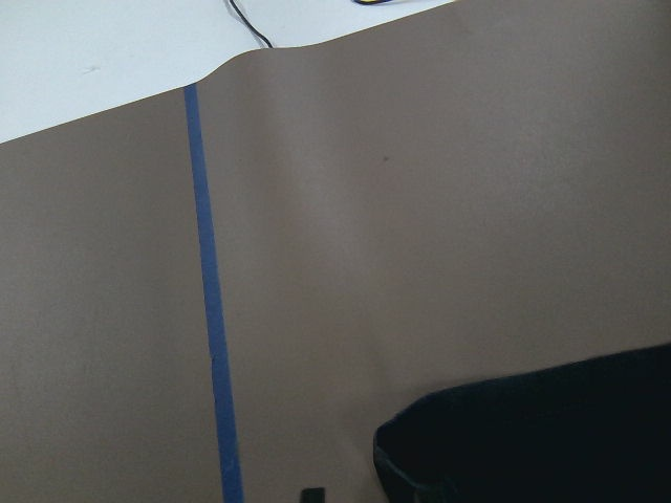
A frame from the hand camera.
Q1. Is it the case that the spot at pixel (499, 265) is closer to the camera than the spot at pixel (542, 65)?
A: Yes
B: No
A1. A

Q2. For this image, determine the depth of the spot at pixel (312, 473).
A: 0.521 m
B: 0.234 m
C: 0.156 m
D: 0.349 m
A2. B

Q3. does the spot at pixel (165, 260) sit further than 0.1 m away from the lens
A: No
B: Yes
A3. B

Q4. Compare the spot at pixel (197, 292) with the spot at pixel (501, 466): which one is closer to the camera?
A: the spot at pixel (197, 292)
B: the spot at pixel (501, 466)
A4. B

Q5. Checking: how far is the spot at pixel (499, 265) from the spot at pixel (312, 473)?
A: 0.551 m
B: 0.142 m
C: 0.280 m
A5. B

